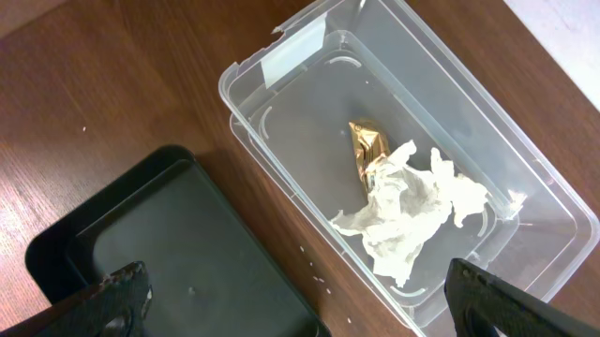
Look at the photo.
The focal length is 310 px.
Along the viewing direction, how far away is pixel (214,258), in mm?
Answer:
334 mm or so.
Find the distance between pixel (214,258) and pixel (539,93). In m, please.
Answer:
About 0.455 m.
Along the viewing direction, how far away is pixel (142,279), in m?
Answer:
The depth is 0.092 m.
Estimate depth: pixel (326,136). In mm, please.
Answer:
Depth: 362 mm.
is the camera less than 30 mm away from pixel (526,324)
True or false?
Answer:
False.
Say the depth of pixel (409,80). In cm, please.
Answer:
35.1 cm or so.
